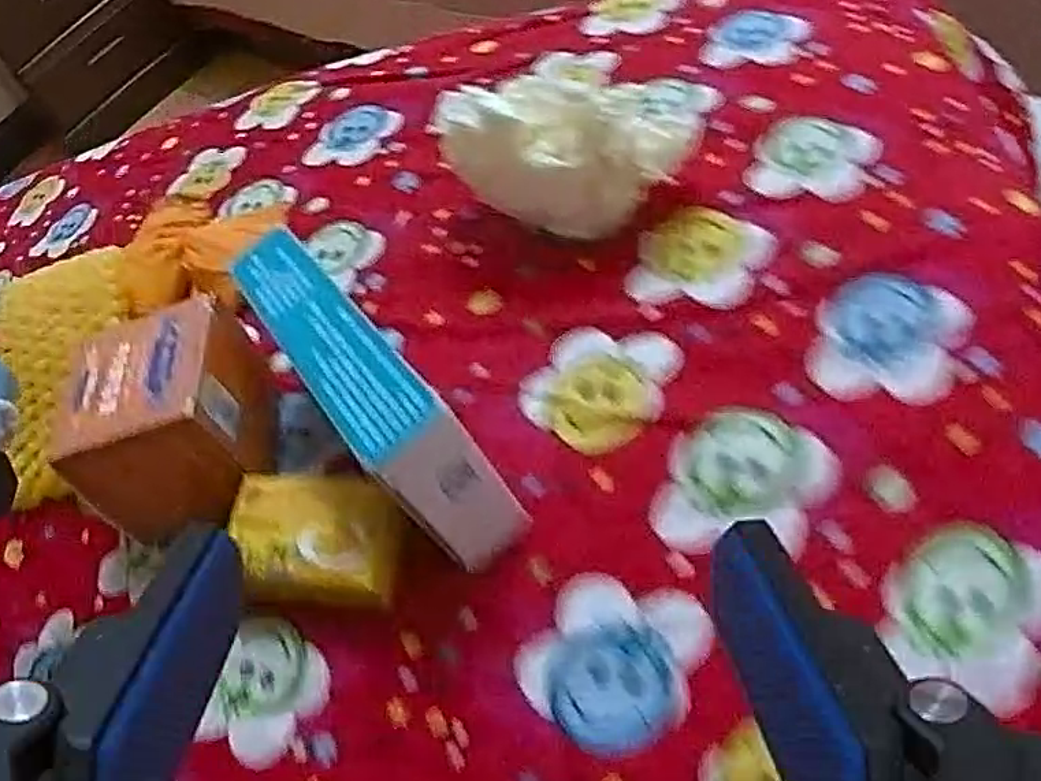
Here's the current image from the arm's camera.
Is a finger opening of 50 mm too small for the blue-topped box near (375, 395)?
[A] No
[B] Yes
A
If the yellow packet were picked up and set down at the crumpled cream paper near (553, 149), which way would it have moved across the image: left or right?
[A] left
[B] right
B
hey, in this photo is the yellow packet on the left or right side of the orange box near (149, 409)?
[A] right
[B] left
A
